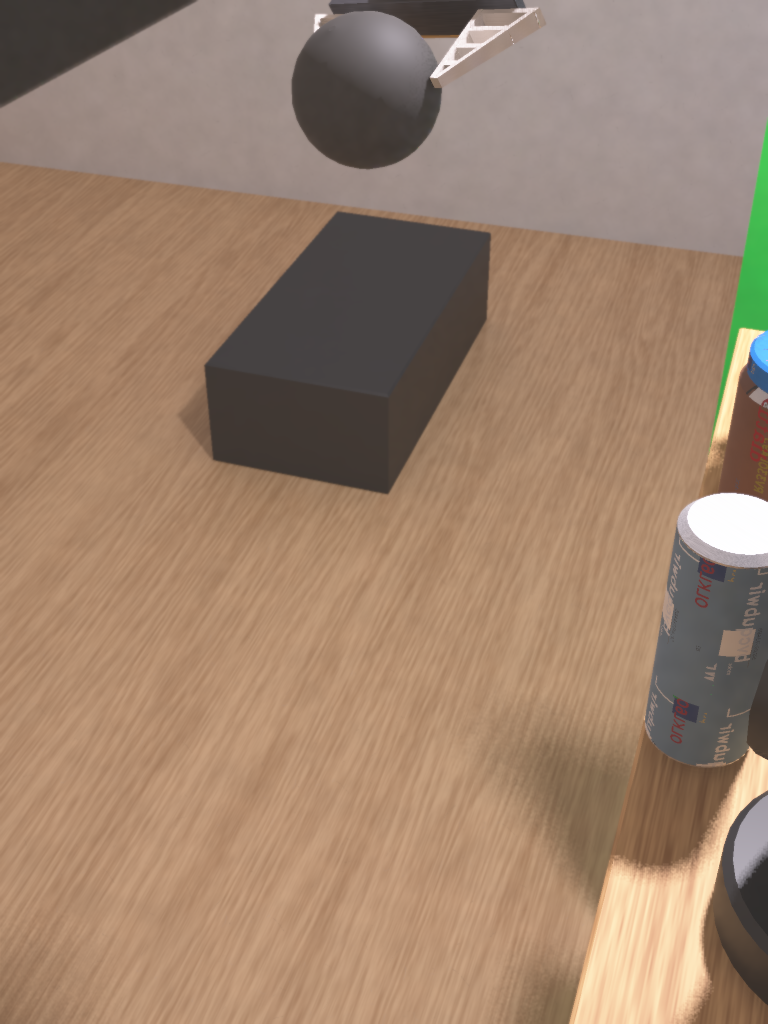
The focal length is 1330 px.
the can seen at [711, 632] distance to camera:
59.9cm
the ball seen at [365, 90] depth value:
62.0cm
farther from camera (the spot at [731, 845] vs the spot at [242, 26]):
the spot at [242, 26]
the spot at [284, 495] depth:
240.6cm
